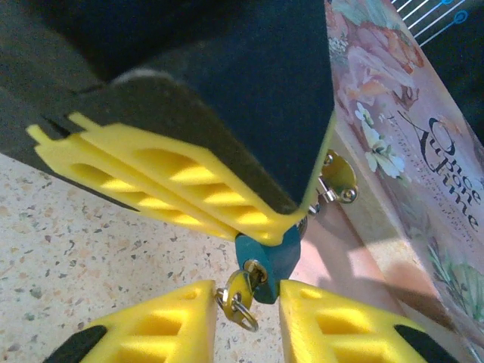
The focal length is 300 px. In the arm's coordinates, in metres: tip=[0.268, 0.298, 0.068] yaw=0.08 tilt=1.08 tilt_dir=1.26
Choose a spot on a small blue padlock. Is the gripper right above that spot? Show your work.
Small blue padlock: at (280, 259)
Spot straight below the gripper: (247, 294)
Gap right in the image ≈ 0.003 m
Gap up in the image ≈ 0.010 m
Image right, in the arm's axes = (cos(yaw), sin(yaw)) = (cos(0.08), sin(0.08)) = (0.997, 0.080)
Image up, in the arm's axes = (-sin(yaw), cos(yaw)) = (-0.080, 0.997)
Move = gap right × image right + gap up × image up = 0.003 × (0.997, 0.080) + 0.010 × (-0.080, 0.997) = (0.002, 0.010) m
Target = tip + move = (0.268, 0.298) + (0.002, 0.010) = (0.270, 0.308) m
Length of the move = √(0.002² + 0.010²) = 0.010 m
Lined up (within 0.02 m)? 0.010 < 0.02, so yes
